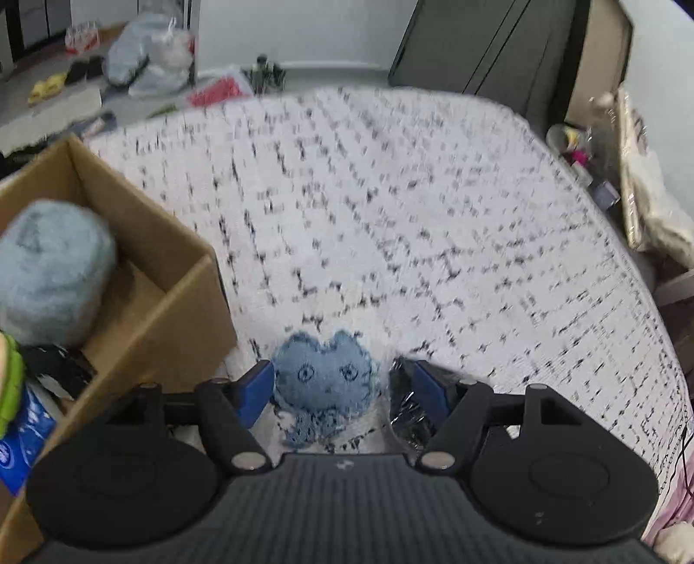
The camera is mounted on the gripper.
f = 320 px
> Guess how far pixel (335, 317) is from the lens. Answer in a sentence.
In this image, the depth of pixel (335, 317) is roughly 20.8 centimeters.
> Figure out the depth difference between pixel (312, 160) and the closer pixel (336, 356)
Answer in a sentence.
Seen from the camera, pixel (312, 160) lies further off than pixel (336, 356) by about 9.8 centimeters.
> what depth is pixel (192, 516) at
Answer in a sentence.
Relative to the camera, pixel (192, 516) sits at a depth of 4.1 centimeters.
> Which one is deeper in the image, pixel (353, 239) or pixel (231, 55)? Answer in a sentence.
Between pixel (231, 55) and pixel (353, 239), the one lying at greater depth is pixel (231, 55).
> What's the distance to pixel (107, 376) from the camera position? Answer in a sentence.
The depth at pixel (107, 376) is 8.1 centimeters.
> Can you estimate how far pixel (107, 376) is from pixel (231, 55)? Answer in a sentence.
The distance separating pixel (231, 55) and pixel (107, 376) is roughly 129.2 centimeters.
